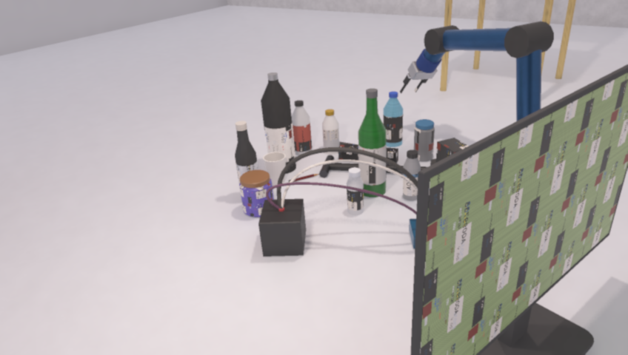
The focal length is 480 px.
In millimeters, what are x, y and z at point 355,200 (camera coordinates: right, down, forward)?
(107, 59, 1245)

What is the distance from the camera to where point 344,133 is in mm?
1759

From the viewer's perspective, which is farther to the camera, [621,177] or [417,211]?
[621,177]

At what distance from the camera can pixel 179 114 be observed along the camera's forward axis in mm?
2065

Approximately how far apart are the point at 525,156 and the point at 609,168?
0.335m

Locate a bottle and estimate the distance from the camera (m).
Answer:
(413, 168), 1.268 m

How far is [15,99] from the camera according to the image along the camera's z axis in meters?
2.427

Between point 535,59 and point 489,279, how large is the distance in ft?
2.403

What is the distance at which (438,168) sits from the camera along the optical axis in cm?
48.4

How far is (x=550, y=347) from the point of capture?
0.836 m

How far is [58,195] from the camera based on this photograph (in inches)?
58.16

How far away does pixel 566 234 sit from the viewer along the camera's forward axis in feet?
2.627

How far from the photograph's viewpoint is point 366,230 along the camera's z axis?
1.203 metres

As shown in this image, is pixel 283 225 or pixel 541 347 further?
pixel 283 225

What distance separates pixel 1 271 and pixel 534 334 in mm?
1193

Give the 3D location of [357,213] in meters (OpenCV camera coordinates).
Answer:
(0.115, 0.095, 1.265)

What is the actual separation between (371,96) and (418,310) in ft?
2.498

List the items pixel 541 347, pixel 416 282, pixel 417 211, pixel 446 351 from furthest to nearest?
pixel 541 347
pixel 446 351
pixel 416 282
pixel 417 211
